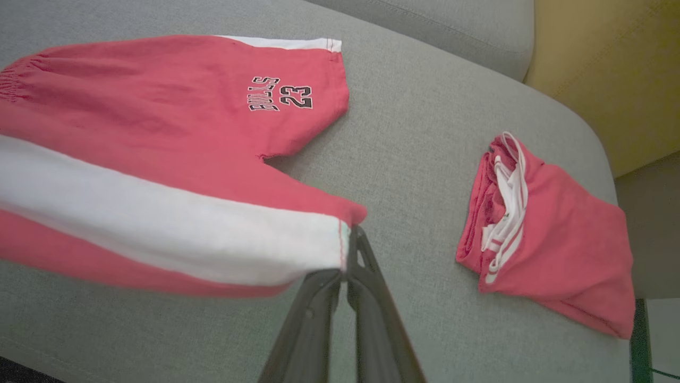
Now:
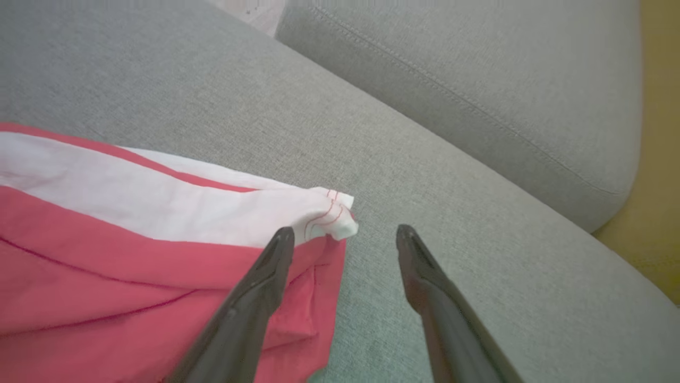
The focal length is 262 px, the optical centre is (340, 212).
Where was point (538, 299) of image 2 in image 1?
[459, 90]
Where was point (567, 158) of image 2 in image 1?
[477, 33]
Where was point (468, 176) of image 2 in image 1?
[407, 39]
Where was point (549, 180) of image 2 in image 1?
[470, 53]
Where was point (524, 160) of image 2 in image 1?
[449, 42]
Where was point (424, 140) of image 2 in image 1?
[375, 24]
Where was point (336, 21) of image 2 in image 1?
out of view
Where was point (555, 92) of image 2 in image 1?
out of view
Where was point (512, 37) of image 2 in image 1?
out of view
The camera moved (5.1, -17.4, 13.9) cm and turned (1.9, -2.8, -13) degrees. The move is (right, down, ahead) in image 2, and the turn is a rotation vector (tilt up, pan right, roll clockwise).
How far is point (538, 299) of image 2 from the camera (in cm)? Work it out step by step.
Match in image 1: (459, 90)
Lens distortion: small
With the camera's turn undone = (459, 90) rotated by (-1.9, 2.8, 13) degrees = (497, 129)
Shift in y = 129 - 299 = -170 px
Pixels from centre = 129 - 212 = -83 px
Depth = (focal length · move down - pixels from centre · move ahead) / shift = (262 · (-17.4) - (-83) · 13.9) / (-170) = (-4558.8 - (-1153.7)) / (-170) = -3405.1 / (-170) = 20.0 cm
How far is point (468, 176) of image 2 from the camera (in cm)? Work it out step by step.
Match in image 1: (407, 39)
Lens distortion: small
With the camera's turn undone = (407, 39) rotated by (-1.9, 2.8, 13) degrees = (456, 69)
Shift in y = 69 - 176 = -107 px
Pixels from centre = 69 - 212 = -143 px
Depth = (focal length · move down - pixels from centre · move ahead) / shift = (262 · (-17.4) - (-143) · 13.9) / (-107) = (-4558.8 - (-1987.7)) / (-107) = -2571.1 / (-107) = 24.0 cm
